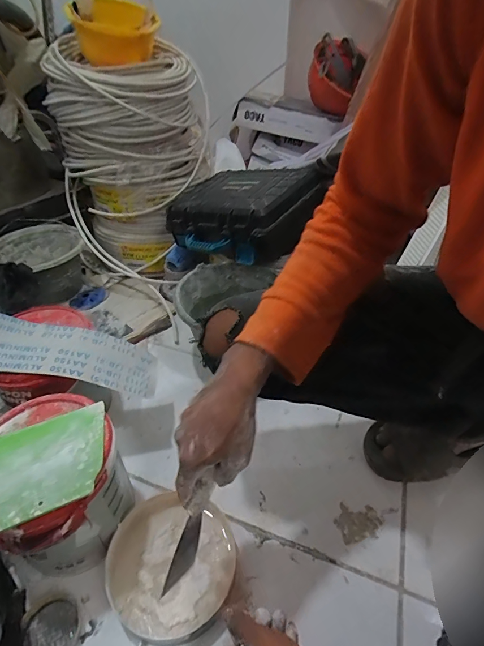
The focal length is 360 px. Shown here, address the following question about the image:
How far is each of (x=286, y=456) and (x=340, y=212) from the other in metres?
0.460

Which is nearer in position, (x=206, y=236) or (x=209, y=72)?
(x=206, y=236)

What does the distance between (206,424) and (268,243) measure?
512 mm

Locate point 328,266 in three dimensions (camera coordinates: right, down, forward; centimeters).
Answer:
(8.9, -5.8, 37.5)

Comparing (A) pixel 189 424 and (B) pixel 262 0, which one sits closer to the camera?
(A) pixel 189 424

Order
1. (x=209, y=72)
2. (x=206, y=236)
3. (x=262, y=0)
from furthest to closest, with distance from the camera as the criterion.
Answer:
(x=262, y=0) > (x=209, y=72) > (x=206, y=236)

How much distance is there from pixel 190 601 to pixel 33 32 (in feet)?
4.366

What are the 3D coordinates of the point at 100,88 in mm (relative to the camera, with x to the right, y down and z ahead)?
(-327, -541, 814)

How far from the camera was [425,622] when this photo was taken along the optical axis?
1.619 feet

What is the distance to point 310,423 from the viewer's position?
71.7 centimetres

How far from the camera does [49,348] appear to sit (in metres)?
0.584

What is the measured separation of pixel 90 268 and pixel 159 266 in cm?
24.6

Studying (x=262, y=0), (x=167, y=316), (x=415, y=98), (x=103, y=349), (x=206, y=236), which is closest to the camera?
(x=415, y=98)

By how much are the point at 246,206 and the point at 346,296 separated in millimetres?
446

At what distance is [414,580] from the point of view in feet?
1.733

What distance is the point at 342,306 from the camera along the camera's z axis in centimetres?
40.5

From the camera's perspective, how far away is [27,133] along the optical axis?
0.973 m

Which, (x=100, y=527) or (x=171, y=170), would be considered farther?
(x=171, y=170)

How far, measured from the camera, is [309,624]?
0.527m

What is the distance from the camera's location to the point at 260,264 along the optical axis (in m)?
0.840

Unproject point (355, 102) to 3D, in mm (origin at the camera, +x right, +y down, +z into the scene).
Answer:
(309, -602, 984)

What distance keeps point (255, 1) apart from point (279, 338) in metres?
1.414

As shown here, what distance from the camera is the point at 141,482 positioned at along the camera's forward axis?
62.4 centimetres
